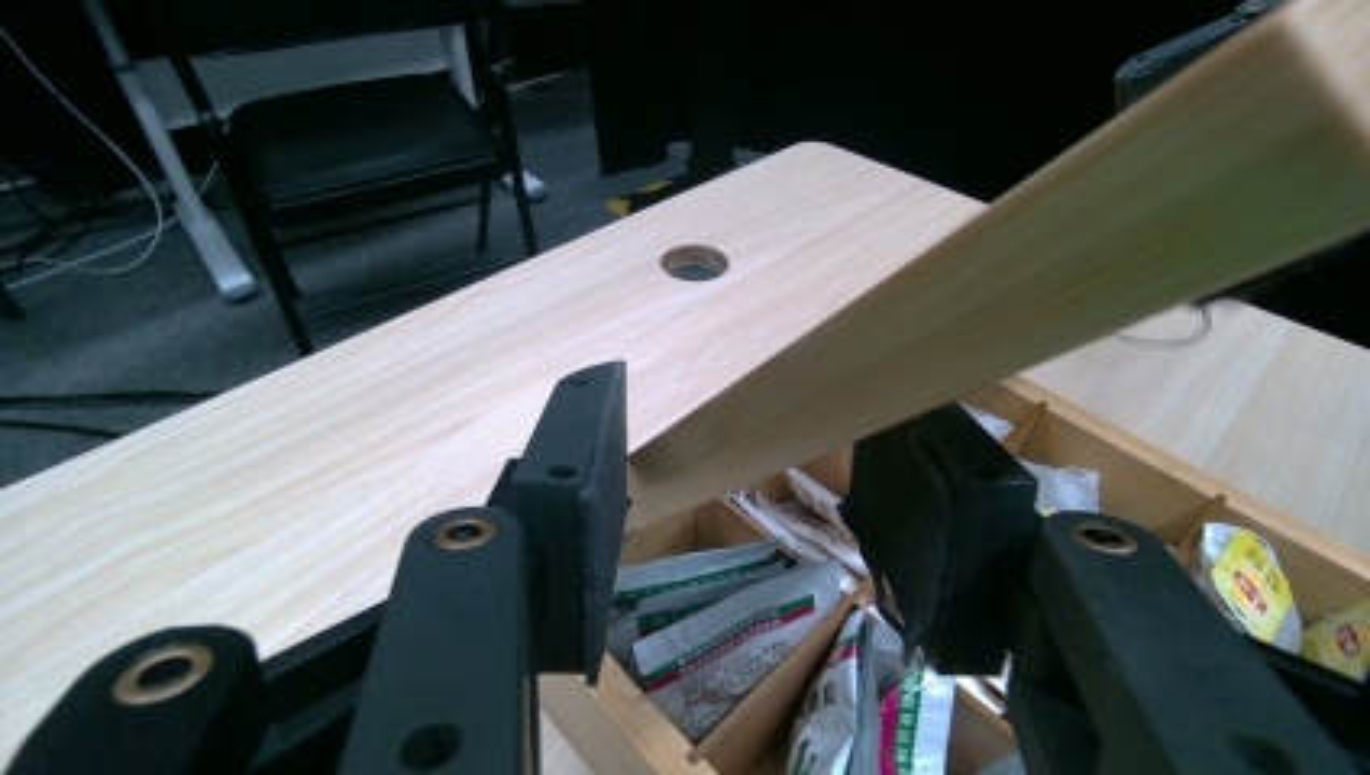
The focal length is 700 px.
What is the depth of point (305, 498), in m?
0.344
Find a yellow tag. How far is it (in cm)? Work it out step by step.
Pixel: (1248, 576)
Endpoints: (1225, 547), (1281, 621)
Size in pixels = sqrt((1281 - 1225)^2 + (621 - 547)^2) = 93 px
True size ≈ 2.9 cm
Distance = focal length * true size / size in pixels = 700 * 2.9 / 93 = 21.8 cm
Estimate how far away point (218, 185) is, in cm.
180.5
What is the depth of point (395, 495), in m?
0.347
